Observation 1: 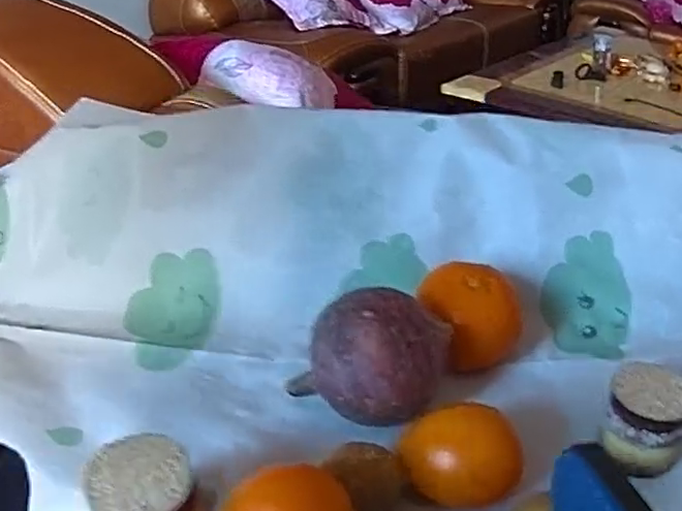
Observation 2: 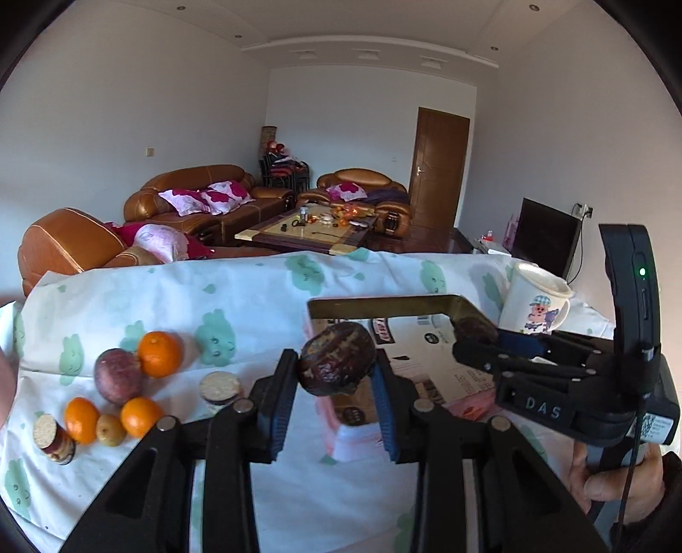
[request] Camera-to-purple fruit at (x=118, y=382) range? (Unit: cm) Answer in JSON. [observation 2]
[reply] {"result_cm": 14.6}
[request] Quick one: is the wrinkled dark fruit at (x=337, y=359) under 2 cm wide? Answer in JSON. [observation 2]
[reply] {"result": false}
